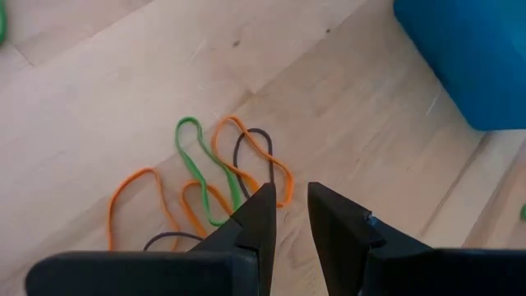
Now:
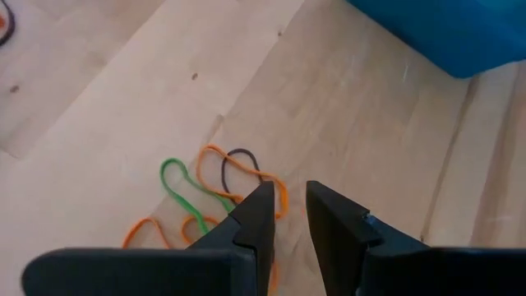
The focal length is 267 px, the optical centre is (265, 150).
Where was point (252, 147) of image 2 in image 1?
[272, 131]
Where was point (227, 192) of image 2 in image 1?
[235, 167]
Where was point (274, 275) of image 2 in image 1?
hidden
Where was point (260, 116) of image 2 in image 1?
[287, 104]
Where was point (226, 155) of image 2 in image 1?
[245, 131]
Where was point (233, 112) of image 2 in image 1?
[263, 91]
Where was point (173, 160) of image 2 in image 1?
[192, 120]
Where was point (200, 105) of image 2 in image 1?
[233, 74]
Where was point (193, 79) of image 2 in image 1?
[234, 46]
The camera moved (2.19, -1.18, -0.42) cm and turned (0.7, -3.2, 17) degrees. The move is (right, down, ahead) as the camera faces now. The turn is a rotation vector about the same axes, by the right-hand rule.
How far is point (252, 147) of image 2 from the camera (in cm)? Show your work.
In image 1: (272, 131)
Lens distortion: small
Without the rotation = (272, 131) rotated by (-0.7, 3.2, -17) degrees = (281, 131)
Parallax in x = 281 - 252 = 29 px
Pixels from centre = 281 - 265 = 16 px
Depth = (focal length × move right - pixels from centre × move ahead) / parallax = (267 × 2.19 - 16 × (-0.42)) / 29 = (584.73 - (-6.72)) / 29 = 591.45 / 29 = 20.4 cm
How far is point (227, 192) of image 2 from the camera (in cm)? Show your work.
In image 1: (235, 167)
Lens distortion: small
Without the rotation = (235, 167) rotated by (-0.7, 3.2, -17) degrees = (257, 176)
Parallax in x = 257 - 227 = 30 px
Pixels from centre = 257 - 265 = -8 px
Depth = (focal length × move right - pixels from centre × move ahead) / parallax = (267 × 2.19 - (-8) × (-0.42)) / 30 = (584.73 - 3.36) / 30 = 581.37 / 30 = 19.4 cm
